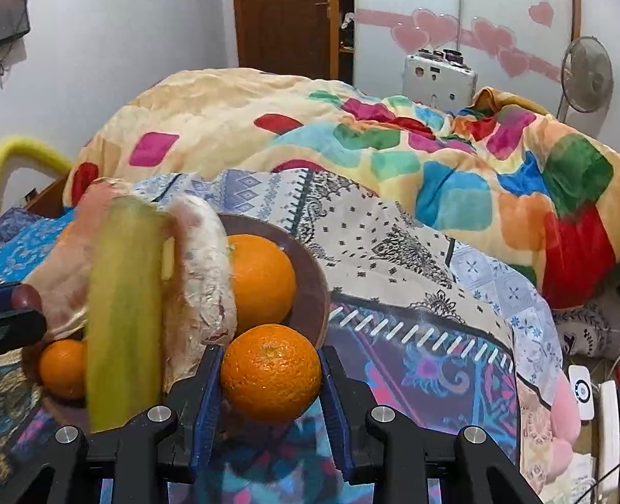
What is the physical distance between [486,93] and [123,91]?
1.654 m

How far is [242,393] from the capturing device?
9.3cm

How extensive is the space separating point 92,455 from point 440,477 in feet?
0.301

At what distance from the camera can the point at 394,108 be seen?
81.4 centimetres

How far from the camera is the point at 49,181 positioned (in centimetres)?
98.7

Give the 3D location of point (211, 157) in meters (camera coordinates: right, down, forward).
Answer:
(-0.147, -0.148, 0.451)

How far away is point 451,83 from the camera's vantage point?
48.74 inches

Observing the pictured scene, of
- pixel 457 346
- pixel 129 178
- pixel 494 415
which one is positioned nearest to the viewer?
pixel 494 415

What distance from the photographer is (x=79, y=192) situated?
1.760ft

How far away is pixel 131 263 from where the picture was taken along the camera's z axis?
0.112 m

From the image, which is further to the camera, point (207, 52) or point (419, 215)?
point (207, 52)

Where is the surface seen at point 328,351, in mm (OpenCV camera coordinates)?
(7, 37, 112)

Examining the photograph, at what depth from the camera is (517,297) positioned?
0.340m

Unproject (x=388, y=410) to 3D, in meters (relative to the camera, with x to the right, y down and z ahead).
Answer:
(0.023, 0.043, 0.076)

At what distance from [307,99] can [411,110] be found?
331 millimetres

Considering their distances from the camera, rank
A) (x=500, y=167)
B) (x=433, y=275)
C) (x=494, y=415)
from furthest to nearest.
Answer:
(x=500, y=167) → (x=433, y=275) → (x=494, y=415)

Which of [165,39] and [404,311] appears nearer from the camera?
[404,311]

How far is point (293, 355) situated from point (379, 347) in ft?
0.298

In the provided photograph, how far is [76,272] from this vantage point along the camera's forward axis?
5.20 inches

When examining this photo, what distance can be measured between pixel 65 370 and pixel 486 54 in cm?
207.6

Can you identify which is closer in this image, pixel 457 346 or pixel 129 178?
pixel 457 346

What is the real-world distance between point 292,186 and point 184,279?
0.250 m

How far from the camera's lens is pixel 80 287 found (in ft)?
0.434
